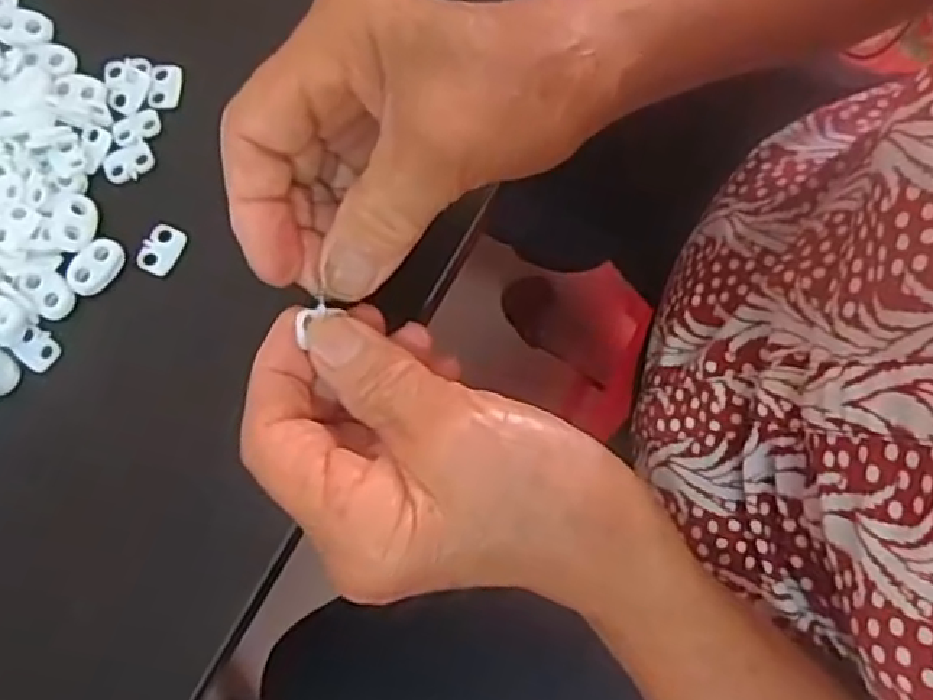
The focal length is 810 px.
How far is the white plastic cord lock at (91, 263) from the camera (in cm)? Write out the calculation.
Endpoints: (71, 290), (118, 243)
True size ≈ 2.5 cm
Size in pixels = √((118 - 71)² + (290 - 243)²) = 66 px
Distance = focal length · true size / size in pixels = 810 · 2.5 / 66 = 30.7 cm
